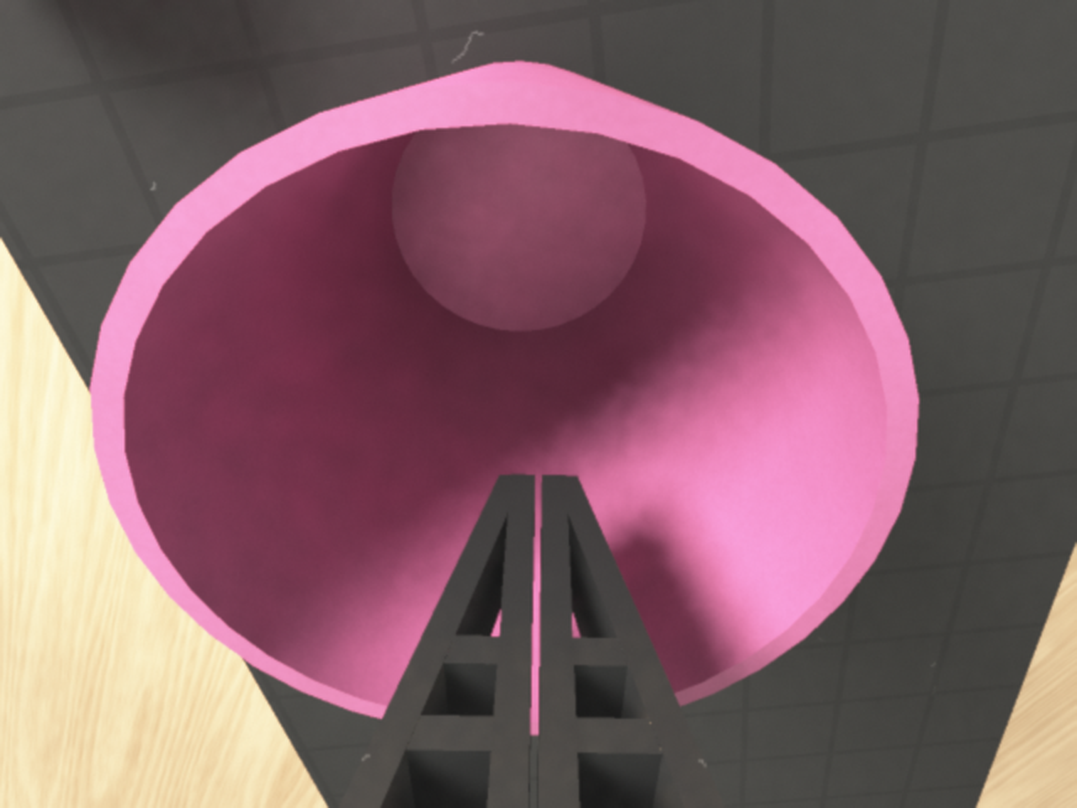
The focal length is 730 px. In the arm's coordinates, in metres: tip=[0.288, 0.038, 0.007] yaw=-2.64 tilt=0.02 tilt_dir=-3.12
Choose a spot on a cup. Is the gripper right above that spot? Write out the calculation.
Cup: at (485, 349)
Going straight down, the gripper lands at: (534, 282)
Error right in the image ≈ -0.011 m
Error up in the image ≈ -0.012 m
Image right, in the arm's axes = (cos(yaw), sin(yaw)) = (cos(-2.64), sin(-2.64)) = (-0.877, -0.481)
Image up, in the arm's axes = (-sin(yaw), cos(yaw)) = (0.481, -0.877)
Move = error right × image right + error up × image up = -0.011 × (-0.877, -0.481) + (-0.012) × (0.481, -0.877) = (0.004, 0.016) m
Goal = tip + move = (0.288, 0.038) + (0.004, 0.016) = (0.292, 0.054) m
Distance to move = √(0.004² + 0.016²) = 0.016 m
Lined up (within 0.02 m)? 0.016 < 0.02, so yes
